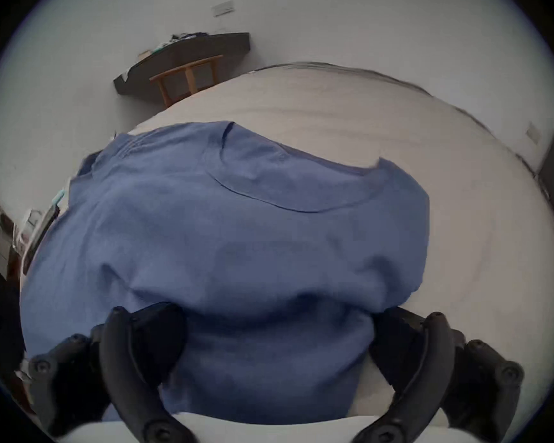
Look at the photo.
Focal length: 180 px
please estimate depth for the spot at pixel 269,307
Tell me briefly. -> The spot at pixel 269,307 has a depth from the camera of 12.0 centimeters.
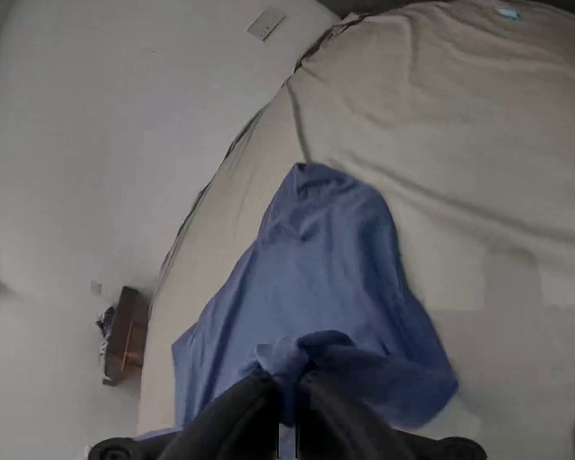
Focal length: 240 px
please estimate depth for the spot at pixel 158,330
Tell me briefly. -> The spot at pixel 158,330 has a depth from the camera of 95.8 centimeters.
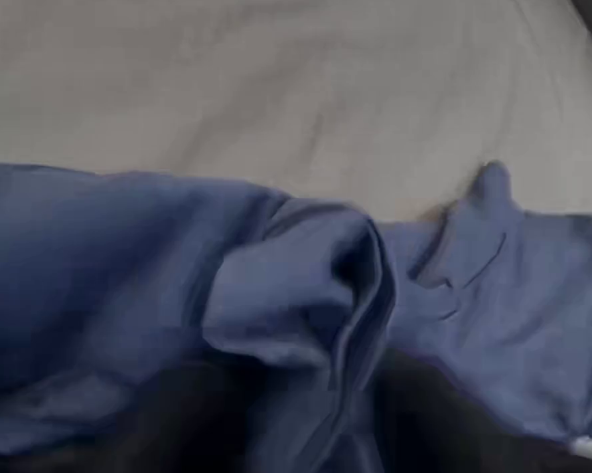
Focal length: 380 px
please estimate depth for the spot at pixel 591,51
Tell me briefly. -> The spot at pixel 591,51 has a depth from the camera of 62.4 centimeters.
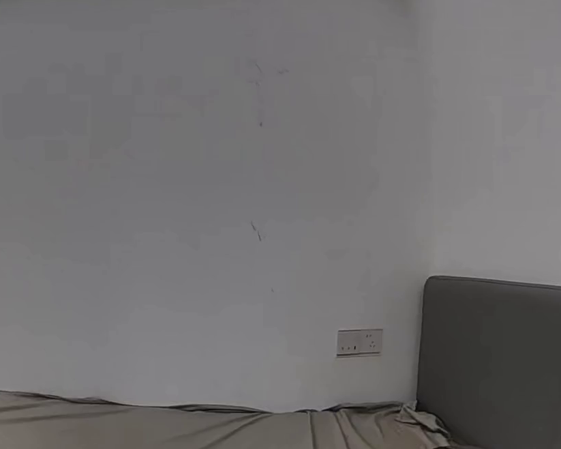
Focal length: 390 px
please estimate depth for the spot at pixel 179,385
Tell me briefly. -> The spot at pixel 179,385 has a depth from the camera of 126.1 centimeters.
